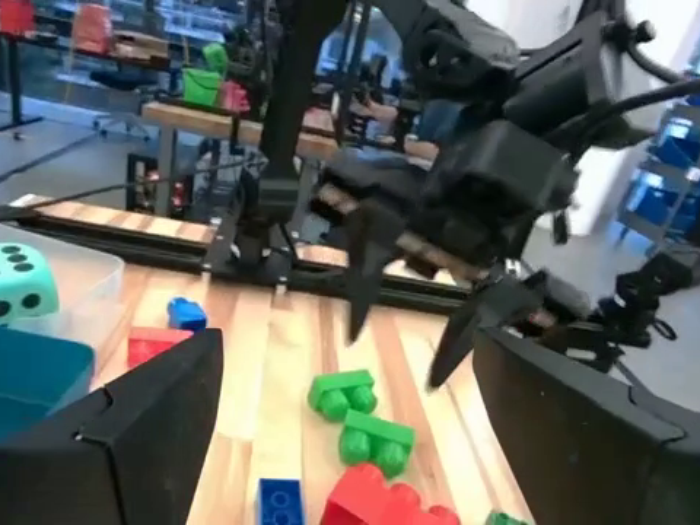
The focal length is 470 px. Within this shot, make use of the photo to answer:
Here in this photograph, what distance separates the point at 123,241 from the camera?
679 millimetres

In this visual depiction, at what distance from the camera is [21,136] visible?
3.688 meters

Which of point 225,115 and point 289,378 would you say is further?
point 225,115

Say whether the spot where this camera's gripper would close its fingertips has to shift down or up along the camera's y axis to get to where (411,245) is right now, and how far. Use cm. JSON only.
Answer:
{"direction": "up", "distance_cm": 3.0}

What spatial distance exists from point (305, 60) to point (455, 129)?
0.279 metres

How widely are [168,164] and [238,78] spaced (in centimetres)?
45.8

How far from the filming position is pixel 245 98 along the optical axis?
1.894 metres

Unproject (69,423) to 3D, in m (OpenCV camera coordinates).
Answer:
(-0.037, 0.021, 0.059)

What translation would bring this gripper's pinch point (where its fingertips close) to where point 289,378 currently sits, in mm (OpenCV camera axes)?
(-68, 105, 397)

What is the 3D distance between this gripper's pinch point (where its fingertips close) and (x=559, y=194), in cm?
18.6

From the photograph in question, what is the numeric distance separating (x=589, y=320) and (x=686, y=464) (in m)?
0.800

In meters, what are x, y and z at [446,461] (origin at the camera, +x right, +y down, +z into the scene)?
(0.091, 0.188, 0.451)

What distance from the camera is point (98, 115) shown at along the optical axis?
4255 millimetres

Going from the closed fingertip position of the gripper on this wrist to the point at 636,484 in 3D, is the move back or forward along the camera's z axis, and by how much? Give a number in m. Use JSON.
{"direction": "back", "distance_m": 0.045}

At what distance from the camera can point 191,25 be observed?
3983 mm

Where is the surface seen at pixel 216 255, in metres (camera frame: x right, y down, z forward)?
(-0.195, -0.010, 0.675)

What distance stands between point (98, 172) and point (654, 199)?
4.417 metres

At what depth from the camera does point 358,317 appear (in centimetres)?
27.0

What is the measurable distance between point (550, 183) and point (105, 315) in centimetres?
43.1

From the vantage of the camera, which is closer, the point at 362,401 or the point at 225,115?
the point at 362,401

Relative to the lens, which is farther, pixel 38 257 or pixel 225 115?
pixel 225 115

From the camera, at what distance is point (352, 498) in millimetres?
350

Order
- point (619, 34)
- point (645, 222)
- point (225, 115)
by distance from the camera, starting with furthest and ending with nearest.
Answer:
1. point (645, 222)
2. point (225, 115)
3. point (619, 34)

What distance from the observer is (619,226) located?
4.343 metres

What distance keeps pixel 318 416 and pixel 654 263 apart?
0.561 metres

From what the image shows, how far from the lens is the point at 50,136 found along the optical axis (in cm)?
384.9

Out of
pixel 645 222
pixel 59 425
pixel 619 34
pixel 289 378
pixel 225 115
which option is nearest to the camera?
pixel 59 425
